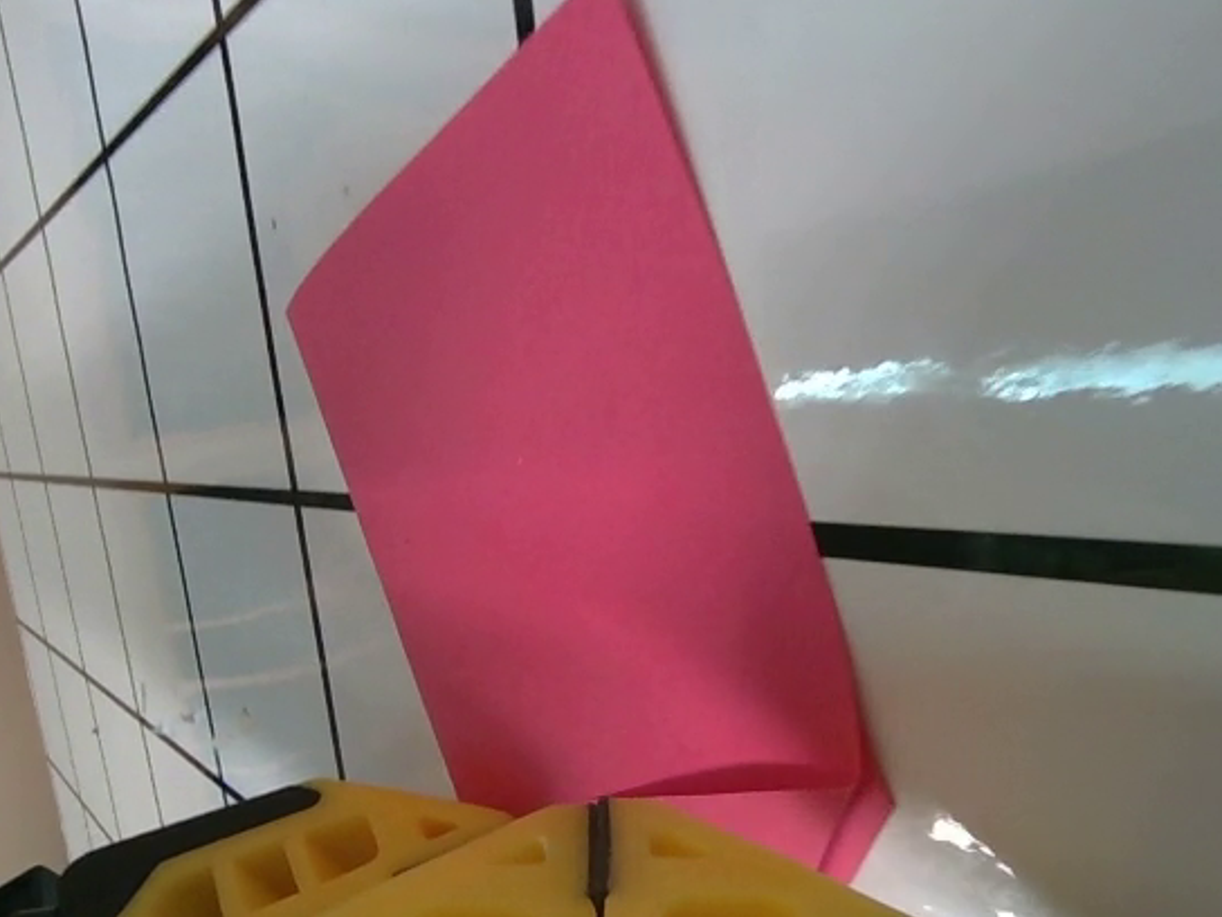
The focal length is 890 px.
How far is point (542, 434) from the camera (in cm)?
12.9
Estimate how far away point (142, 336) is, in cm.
26.7
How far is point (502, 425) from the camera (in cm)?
13.6
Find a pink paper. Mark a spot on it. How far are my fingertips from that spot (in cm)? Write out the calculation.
Where the fingertips would meet: pixel (600, 854), depth ≈ 9.3 cm
Pink paper: pixel (520, 327), depth ≈ 12.8 cm
Ahead = object depth - fingertip depth = 12.8 - 9.3 = 3.5 cm
Right of the fingertips ≈ -1.1 cm
Down from the fingertips ≈ -6.3 cm
Total distance = sqrt(ahead^2 + right^2 + down^2) = sqrt(3.5^2 + (-1.1)^2 + (-6.3)^2) = 7.3 cm
